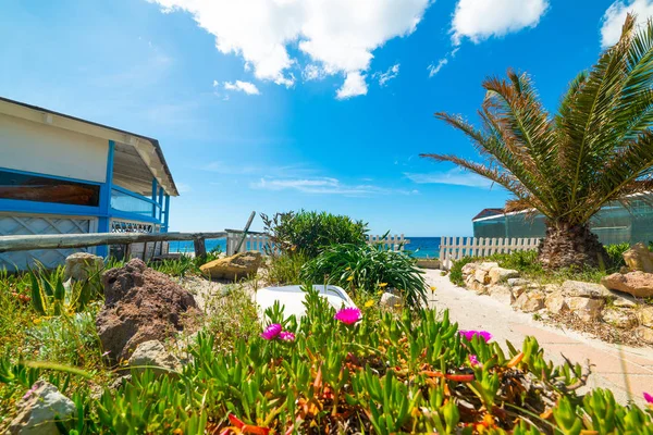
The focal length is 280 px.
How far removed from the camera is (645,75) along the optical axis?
4.67 metres

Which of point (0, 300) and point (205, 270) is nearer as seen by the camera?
point (0, 300)

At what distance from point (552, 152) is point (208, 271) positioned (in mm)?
7453

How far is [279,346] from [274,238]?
5117 mm

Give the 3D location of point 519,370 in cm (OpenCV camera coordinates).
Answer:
(66, 52, 95)

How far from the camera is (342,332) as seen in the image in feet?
4.17

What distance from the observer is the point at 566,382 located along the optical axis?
844 millimetres

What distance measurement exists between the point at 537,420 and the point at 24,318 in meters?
3.64

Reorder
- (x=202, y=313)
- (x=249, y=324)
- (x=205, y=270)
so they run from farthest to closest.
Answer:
(x=205, y=270), (x=202, y=313), (x=249, y=324)

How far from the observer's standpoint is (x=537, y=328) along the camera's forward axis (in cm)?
377

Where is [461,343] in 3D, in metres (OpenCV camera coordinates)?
(0.52, 0.49, 1.08)

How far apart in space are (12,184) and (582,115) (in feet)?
38.1

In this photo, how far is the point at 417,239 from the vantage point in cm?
7894

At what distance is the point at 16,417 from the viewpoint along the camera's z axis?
875 mm

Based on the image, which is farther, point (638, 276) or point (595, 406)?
point (638, 276)

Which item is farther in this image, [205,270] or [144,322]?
[205,270]

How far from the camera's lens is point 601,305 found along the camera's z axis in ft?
12.8

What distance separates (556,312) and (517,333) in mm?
1058

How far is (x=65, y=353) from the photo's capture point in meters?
1.99

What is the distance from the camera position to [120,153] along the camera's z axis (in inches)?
365

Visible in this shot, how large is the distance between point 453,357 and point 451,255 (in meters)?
11.4

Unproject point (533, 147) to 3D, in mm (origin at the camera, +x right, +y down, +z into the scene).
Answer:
(4362, -1477, 5879)

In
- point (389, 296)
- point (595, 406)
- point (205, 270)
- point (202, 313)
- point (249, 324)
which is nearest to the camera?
point (595, 406)
